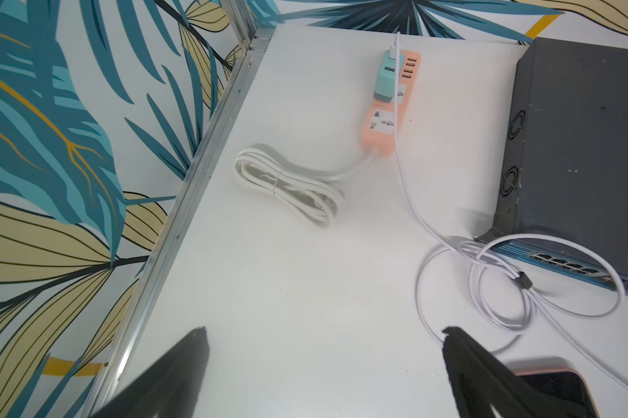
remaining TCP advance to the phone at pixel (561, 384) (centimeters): 7.4
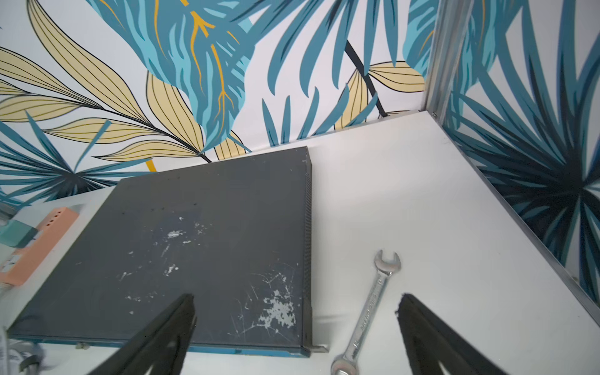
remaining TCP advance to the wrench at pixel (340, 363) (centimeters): 5.6
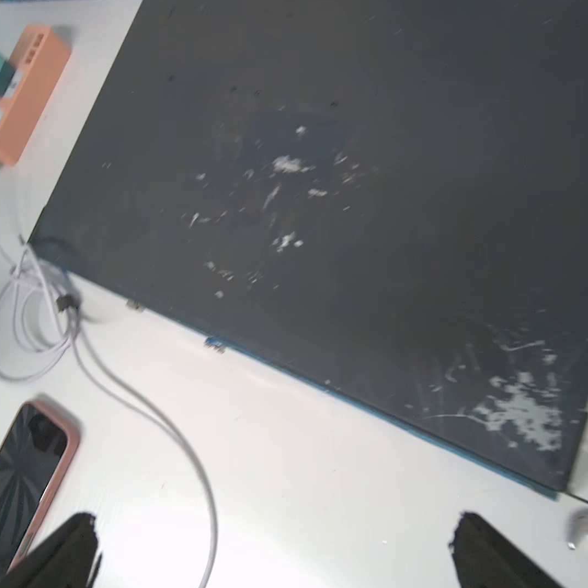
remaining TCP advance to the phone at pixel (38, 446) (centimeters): 18.9
